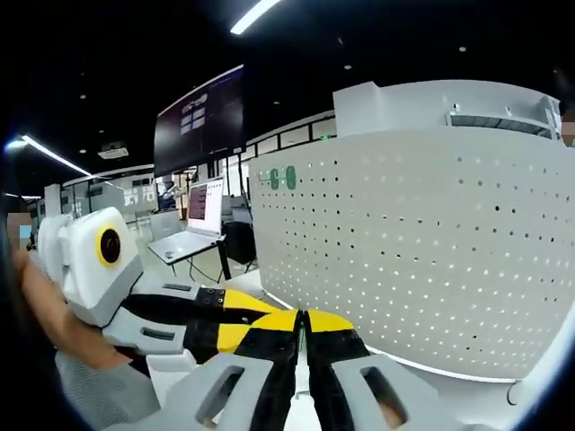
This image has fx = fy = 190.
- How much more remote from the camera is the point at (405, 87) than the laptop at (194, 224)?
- 107.1 cm
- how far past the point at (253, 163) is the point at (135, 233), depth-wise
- 351.0 cm
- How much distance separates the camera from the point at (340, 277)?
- 31.2 cm
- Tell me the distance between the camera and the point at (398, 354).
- 23.8 cm
